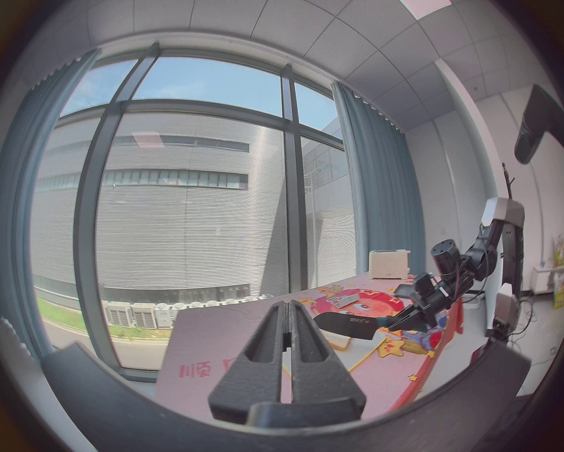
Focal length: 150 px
Is the spot at (x=323, y=309) in front of the spot at (x=416, y=173), as seen from the camera?
=> Yes.
Not the pixel distance, the real one: how far is the spot at (x=416, y=173) from the spot at (x=345, y=243) in centimetres?
=> I'd say 233.7 centimetres.
I'd like the distance from the camera to the spot at (x=360, y=284). (in centimetres)
=> Somewhere near 75.0 centimetres.
The spot at (x=209, y=165) and the spot at (x=345, y=243): which of them is farther from the lens?
=> I think the spot at (x=345, y=243).
